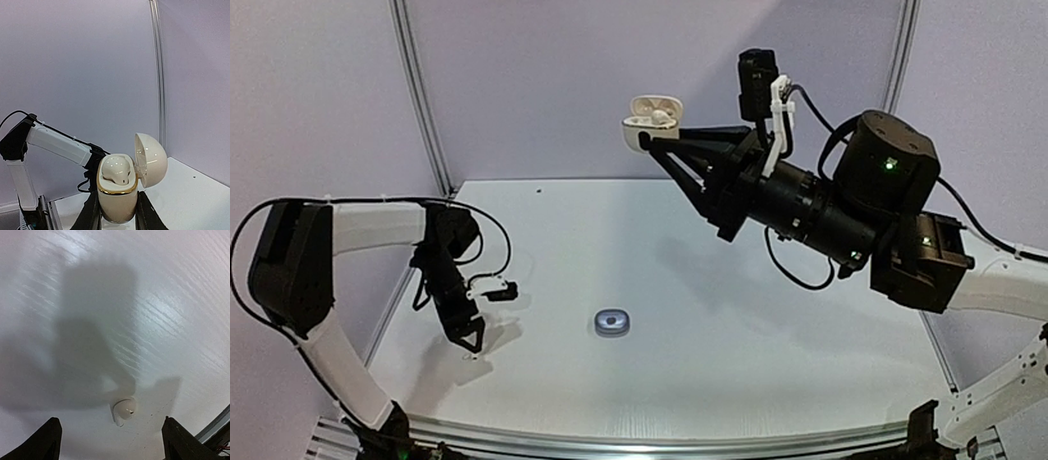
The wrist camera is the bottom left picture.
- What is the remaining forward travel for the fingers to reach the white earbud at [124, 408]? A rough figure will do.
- approximately 0.02m
